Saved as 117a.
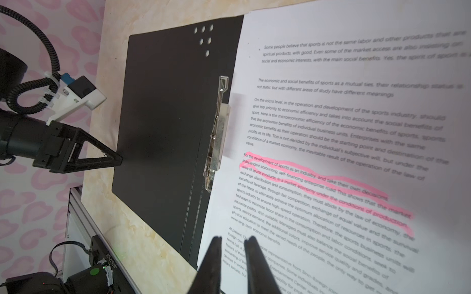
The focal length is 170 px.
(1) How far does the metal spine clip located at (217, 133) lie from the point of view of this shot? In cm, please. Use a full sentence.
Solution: From where the picture was taken, the metal spine clip located at (217, 133) is about 20.8 cm away.
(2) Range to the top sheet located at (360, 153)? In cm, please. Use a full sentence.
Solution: The top sheet located at (360, 153) lies at roughly 13.8 cm from the camera.
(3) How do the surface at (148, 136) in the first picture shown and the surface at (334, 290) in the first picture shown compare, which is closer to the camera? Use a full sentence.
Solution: The nearer to the camera, of the surface at (148, 136) in the first picture shown and the surface at (334, 290) in the first picture shown, is the surface at (334, 290) in the first picture shown.
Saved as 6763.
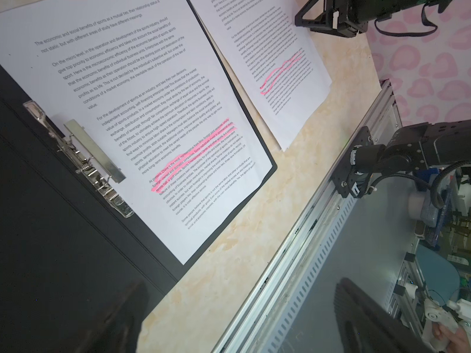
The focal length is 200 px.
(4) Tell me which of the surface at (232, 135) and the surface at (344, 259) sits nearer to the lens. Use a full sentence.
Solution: Looking at the surface at (232, 135) and the surface at (344, 259), what sits nearer the lens is the surface at (232, 135).
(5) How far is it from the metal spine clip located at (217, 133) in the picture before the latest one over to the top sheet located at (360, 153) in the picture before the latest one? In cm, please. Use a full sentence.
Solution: The top sheet located at (360, 153) in the picture before the latest one lies at a distance from the metal spine clip located at (217, 133) in the picture before the latest one of about 14.2 cm.
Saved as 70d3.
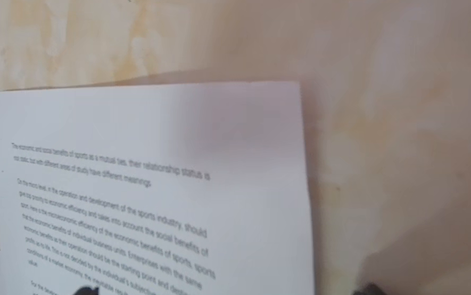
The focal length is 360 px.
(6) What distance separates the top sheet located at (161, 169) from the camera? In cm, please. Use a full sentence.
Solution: The top sheet located at (161, 169) has a depth from the camera of 13.5 cm.
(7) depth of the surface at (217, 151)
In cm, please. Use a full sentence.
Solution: The surface at (217, 151) has a depth from the camera of 11.9 cm.
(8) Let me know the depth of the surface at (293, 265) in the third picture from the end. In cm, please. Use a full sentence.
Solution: As far as I can tell, the surface at (293, 265) in the third picture from the end is 16.3 cm from the camera.
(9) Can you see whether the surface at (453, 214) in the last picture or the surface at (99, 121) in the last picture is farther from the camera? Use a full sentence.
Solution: Between the surface at (453, 214) in the last picture and the surface at (99, 121) in the last picture, the one lying at greater depth is the surface at (99, 121) in the last picture.
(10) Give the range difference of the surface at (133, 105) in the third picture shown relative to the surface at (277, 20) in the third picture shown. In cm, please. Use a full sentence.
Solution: Seen from the camera, the surface at (133, 105) in the third picture shown lies further off than the surface at (277, 20) in the third picture shown by about 4.0 cm.
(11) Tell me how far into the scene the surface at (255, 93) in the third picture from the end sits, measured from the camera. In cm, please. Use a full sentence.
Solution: In camera coordinates, the surface at (255, 93) in the third picture from the end has a depth of 18.7 cm.
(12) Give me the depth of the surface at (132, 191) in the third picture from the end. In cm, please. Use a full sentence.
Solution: The z-distance from the camera to the surface at (132, 191) in the third picture from the end is 32.5 cm.
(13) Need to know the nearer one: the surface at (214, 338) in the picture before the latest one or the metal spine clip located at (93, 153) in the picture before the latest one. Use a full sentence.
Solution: For the surface at (214, 338) in the picture before the latest one versus the metal spine clip located at (93, 153) in the picture before the latest one, closer to the camera is the metal spine clip located at (93, 153) in the picture before the latest one.
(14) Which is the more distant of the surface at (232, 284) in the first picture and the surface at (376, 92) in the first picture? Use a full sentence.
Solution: Of the surface at (232, 284) in the first picture and the surface at (376, 92) in the first picture, the more remote from the camera is the surface at (232, 284) in the first picture.
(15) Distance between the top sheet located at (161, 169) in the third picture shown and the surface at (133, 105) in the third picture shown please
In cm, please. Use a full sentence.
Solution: The direct distance between the top sheet located at (161, 169) in the third picture shown and the surface at (133, 105) in the third picture shown works out to 2.6 cm.
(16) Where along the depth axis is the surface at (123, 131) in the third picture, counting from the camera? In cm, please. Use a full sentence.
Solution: The picture puts the surface at (123, 131) in the third picture at a depth of 14.3 cm.
